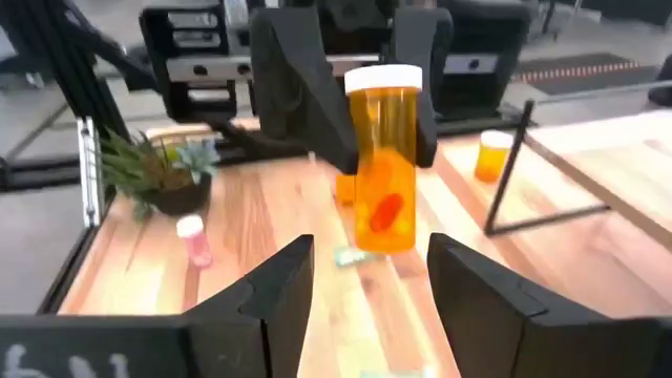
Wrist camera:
> Were both items moved onto the same ray from the camera without changing their distances, which would be the occluder, the orange medicine bottle @ (383, 87) or the pink bottle @ (190, 224)?
The orange medicine bottle
> Would a hand coming straight in from the left edge of the frame pass the orange medicine bottle @ (383, 87)'s horizontal position before reaching the pink bottle @ (190, 224)'s?
No
> If the orange medicine bottle @ (383, 87) is dragged toward the pink bottle @ (190, 224), which side of the orange medicine bottle @ (383, 87) trails, left or right?
Right
> If depth is the z coordinate along the optical axis, pointing away from the lens, is the depth of the pink bottle @ (190, 224) higher than that of the orange medicine bottle @ (383, 87)?
Yes
> If the photo is cropped starting at the upper edge, would the orange medicine bottle @ (383, 87) be removed before the pink bottle @ (190, 224)?
Yes
